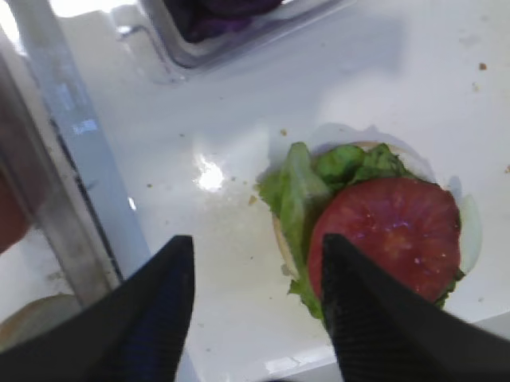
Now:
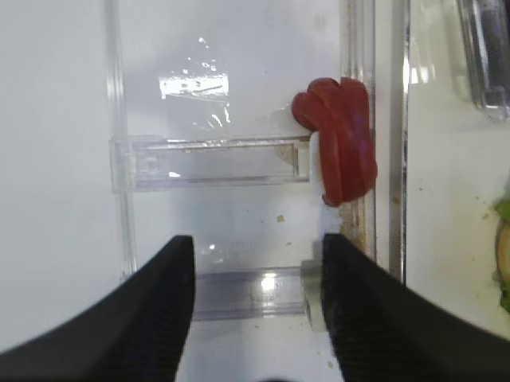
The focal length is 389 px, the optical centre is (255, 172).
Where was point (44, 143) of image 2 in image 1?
out of view
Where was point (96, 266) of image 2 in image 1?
out of view
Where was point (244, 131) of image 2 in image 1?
out of view
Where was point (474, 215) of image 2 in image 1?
[235, 201]
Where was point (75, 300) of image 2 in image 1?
out of view
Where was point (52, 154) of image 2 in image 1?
out of view
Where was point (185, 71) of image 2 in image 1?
out of view
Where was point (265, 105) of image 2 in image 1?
out of view
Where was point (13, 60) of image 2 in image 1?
out of view
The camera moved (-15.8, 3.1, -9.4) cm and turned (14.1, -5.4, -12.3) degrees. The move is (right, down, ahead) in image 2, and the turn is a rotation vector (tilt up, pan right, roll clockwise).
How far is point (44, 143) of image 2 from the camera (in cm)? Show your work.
In image 1: out of view, so can't triangulate
Depth by eye: about 28.3 cm
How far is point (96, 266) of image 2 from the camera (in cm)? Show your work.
In image 1: out of view, so can't triangulate
Depth by eye: about 29.2 cm
